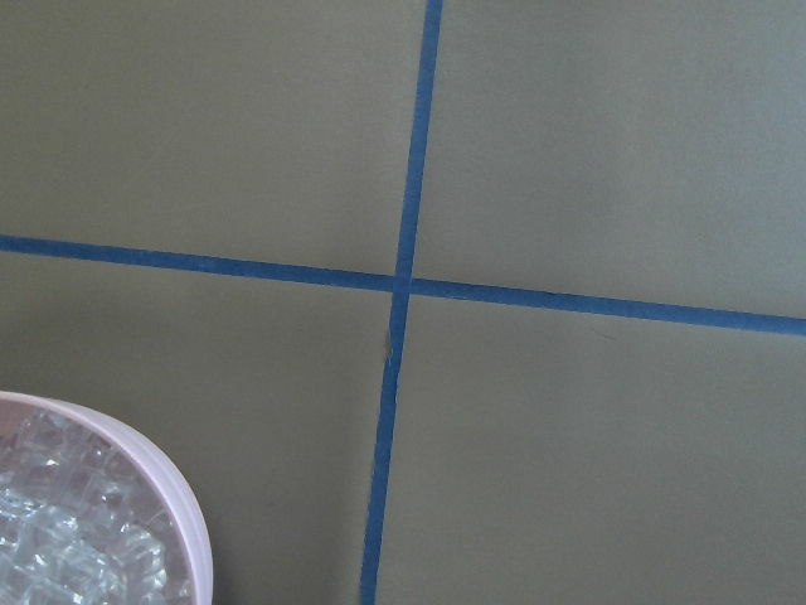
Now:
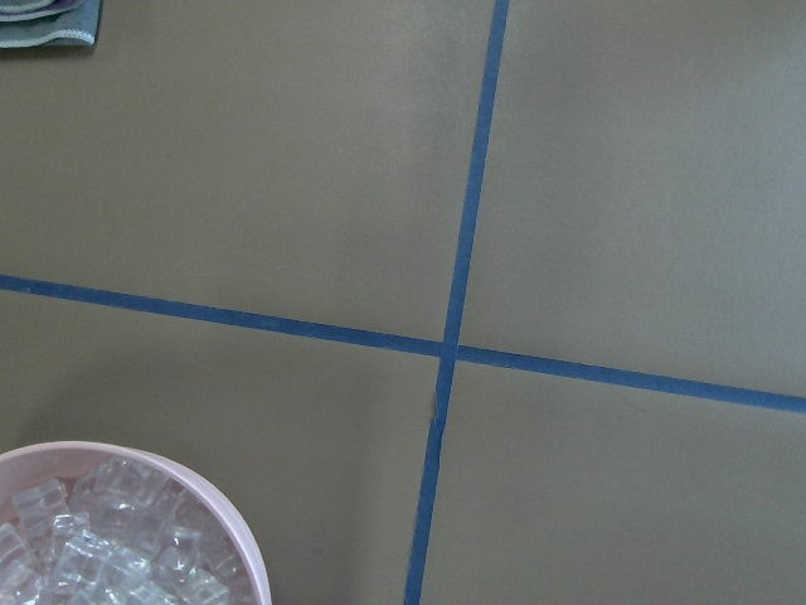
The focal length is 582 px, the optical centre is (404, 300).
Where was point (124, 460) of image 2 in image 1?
[41, 412]
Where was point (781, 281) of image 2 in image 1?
[760, 193]
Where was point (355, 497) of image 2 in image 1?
[307, 444]
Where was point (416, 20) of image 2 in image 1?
out of view
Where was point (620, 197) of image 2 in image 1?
[583, 108]
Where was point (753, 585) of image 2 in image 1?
[735, 518]
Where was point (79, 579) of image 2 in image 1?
[3, 541]
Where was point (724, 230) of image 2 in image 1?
[698, 139]
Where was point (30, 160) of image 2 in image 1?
out of view
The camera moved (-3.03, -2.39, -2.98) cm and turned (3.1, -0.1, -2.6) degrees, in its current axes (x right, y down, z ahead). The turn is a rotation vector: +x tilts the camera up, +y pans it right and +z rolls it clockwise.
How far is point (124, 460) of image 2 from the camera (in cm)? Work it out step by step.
In image 1: (41, 412)
Lens distortion: small
With the camera's turn undone = (41, 412) rotated by (-3.1, 0.1, 2.6) degrees = (33, 428)
Parallax in x = 33 − 124 = -91 px
Pixels from centre = 33 − 404 = -371 px
Depth = (focal length × move right − pixels from centre × move ahead) ÷ parallax = (582 × (-3.03) − (-371) × (-2.98)) ÷ (-91) = (-1763.46 − 1105.58) ÷ (-91) = -2869.04 ÷ (-91) = 31.5 cm
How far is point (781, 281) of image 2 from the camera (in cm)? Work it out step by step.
In image 1: (760, 193)
Lens distortion: small
With the camera's turn undone = (760, 193) rotated by (-3.1, 0.1, 2.6) degrees = (762, 241)
Parallax in y = 241 − 281 = -40 px
Pixels from centre = 241 − 300 = -59 px
Depth = (focal length × move down − pixels from centre × move ahead) ÷ parallax = (582 × (-2.39) − (-59) × (-2.98)) ÷ (-40) = (-1390.98 − 175.82) ÷ (-40) = -1566.8 ÷ (-40) = 39.2 cm
